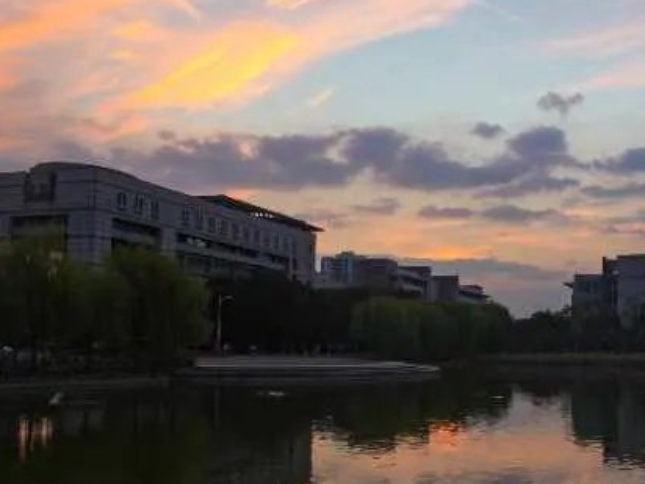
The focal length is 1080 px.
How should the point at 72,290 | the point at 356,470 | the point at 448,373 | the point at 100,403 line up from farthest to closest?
the point at 448,373 → the point at 72,290 → the point at 100,403 → the point at 356,470

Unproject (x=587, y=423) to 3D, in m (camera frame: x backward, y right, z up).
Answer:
(-31.87, 7.96, -5.45)

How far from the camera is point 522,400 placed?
44.7 metres

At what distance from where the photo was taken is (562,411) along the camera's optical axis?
37806mm

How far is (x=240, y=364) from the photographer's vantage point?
188ft

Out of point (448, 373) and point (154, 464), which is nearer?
point (154, 464)

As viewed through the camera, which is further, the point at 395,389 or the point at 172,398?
the point at 395,389

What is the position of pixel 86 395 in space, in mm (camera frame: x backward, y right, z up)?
(-39878, -8586, -5619)

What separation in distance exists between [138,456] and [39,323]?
933 inches

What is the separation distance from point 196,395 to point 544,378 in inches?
1496

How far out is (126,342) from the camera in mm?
49654

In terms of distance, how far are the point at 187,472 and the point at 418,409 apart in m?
18.9

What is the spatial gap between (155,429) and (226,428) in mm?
1787

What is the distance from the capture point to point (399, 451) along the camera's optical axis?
73.6 feet

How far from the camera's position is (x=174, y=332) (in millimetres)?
49880

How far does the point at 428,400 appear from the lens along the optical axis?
4250 centimetres

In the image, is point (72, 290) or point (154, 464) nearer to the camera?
point (154, 464)

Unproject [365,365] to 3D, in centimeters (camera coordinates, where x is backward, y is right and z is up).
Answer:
(-5972, 240, -688)

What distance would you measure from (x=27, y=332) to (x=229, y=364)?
15.5 m

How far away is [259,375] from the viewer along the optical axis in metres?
52.3

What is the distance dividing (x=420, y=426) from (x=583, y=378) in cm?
4902

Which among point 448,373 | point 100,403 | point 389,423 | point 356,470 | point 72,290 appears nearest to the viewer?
point 356,470

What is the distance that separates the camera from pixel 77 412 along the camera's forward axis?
31963mm
